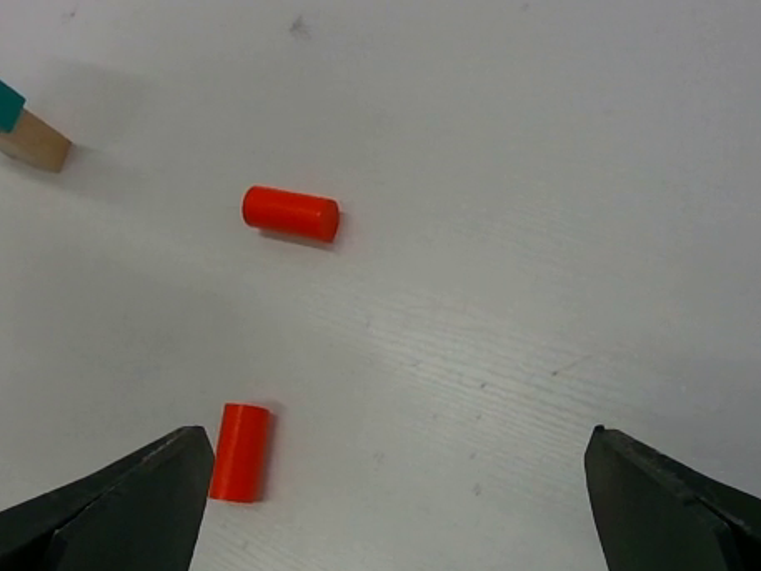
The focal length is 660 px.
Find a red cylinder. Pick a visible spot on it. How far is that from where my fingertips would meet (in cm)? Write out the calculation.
Where the fingertips would meet: pixel (394, 442), depth ≈ 14.9 cm
Red cylinder: pixel (272, 210), depth ≈ 35.8 cm
Ahead = object depth - fingertip depth = 35.8 - 14.9 = 20.9 cm
Right of the fingertips ≈ -6.6 cm
Down from the fingertips ≈ -9.7 cm
Distance = √(ahead² + right² + down²) = √(20.9² + (-6.6)² + (-9.7)²) = 24.0 cm
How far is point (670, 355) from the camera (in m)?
0.30
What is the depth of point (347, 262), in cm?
36.2
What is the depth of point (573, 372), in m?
0.31
